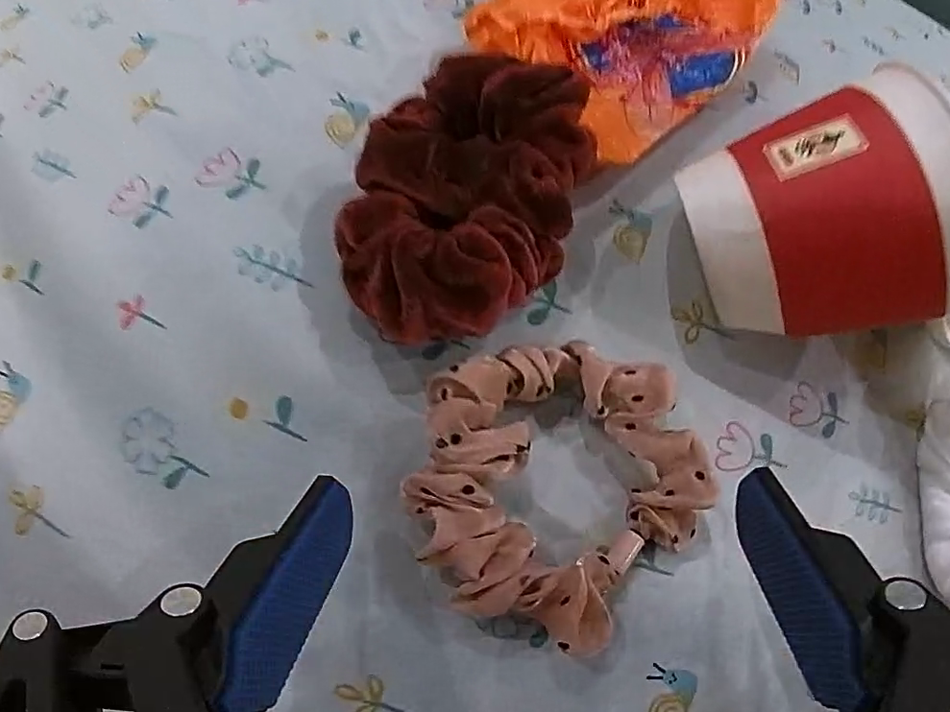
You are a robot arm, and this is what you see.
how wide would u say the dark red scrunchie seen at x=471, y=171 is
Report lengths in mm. 58 mm
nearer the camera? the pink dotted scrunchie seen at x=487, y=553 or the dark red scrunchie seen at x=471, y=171 The pink dotted scrunchie
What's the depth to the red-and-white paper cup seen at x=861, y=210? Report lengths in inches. 5.3 in
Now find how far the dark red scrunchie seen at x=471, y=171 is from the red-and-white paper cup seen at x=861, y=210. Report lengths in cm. 10.3 cm
